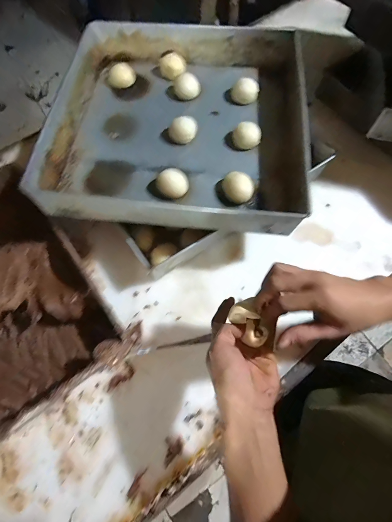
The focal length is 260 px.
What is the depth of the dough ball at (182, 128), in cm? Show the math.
Edges: (168, 130), (197, 130)
True span ≈ 5.5 cm
Apparent span = 197 − 168 = 29 px
Depth = focal length × true span / apparent span = 260 × 5.5 / 29 = 49.3 cm
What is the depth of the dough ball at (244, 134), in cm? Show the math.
Edges: (231, 135), (261, 135)
True span ≈ 5.6 cm
Apparent span = 261 − 231 = 30 px
Depth = focal length × true span / apparent span = 260 × 5.6 / 30 = 48.5 cm
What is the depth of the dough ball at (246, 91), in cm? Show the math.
Edges: (230, 91), (259, 91)
True span ≈ 5.8 cm
Apparent span = 259 − 230 = 29 px
Depth = focal length × true span / apparent span = 260 × 5.8 / 29 = 52.0 cm
